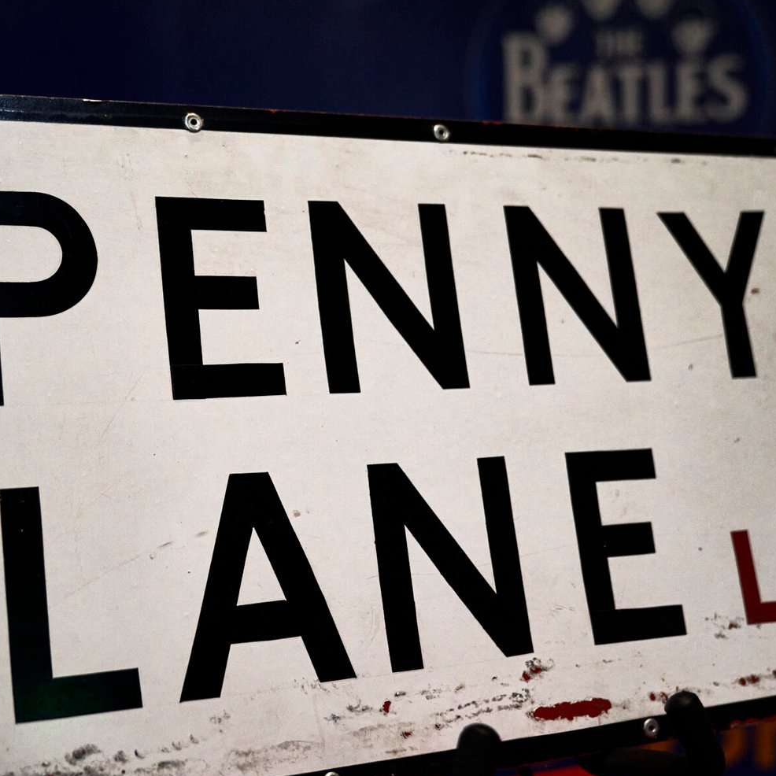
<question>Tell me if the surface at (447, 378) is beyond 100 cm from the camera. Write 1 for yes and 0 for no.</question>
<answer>0</answer>
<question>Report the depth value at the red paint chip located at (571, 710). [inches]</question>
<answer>23.0</answer>
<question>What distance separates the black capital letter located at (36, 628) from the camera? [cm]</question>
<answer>52.6</answer>
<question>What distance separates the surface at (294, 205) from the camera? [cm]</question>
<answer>60.3</answer>
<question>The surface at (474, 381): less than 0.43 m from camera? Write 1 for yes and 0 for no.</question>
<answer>0</answer>
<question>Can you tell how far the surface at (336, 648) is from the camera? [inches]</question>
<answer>21.9</answer>
